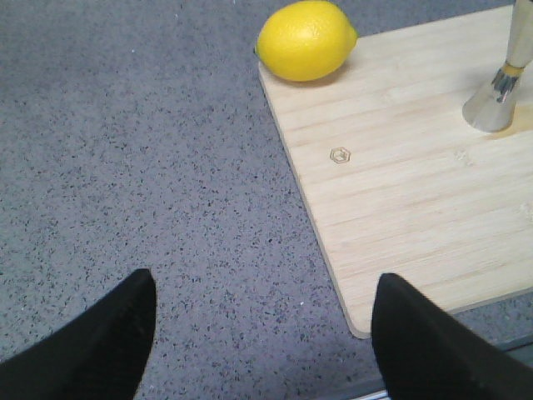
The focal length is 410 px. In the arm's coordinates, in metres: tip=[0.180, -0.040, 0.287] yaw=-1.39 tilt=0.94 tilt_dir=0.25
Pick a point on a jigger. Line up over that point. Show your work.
Jigger: at (489, 110)
Spot straight below the gripper: (278, 387)
Gap right in the image: about 0.174 m
Gap up in the image: about 0.205 m
Image right, in the arm's axes = (cos(yaw), sin(yaw)) = (cos(-1.39), sin(-1.39)) = (0.180, -0.984)
Image up, in the arm's axes = (-sin(yaw), cos(yaw)) = (0.984, 0.180)
Move = gap right * image right + gap up * image up = 0.174 * (0.180, -0.984) + 0.205 * (0.984, 0.180) = (0.233, -0.134) m
Target = tip + move = (0.180, -0.040) + (0.233, -0.134) = (0.413, -0.174) m
Length of the move = sqrt(0.233^2 + (-0.134)^2) = 0.269 m
Lined up already (within 0.02 m)? 0.269 >= 0.02, so no
